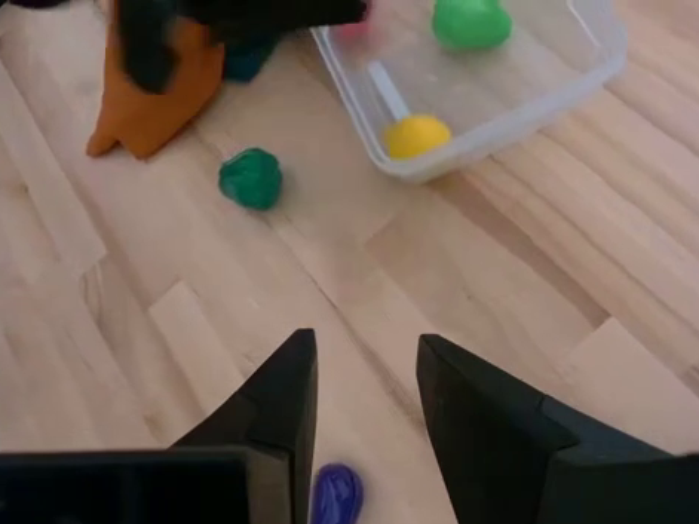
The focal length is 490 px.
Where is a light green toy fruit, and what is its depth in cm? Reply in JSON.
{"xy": [472, 23], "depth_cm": 35.7}
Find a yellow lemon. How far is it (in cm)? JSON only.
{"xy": [419, 132], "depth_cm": 34.6}
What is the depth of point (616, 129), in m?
0.344
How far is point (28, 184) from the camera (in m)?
0.522
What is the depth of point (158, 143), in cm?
46.6
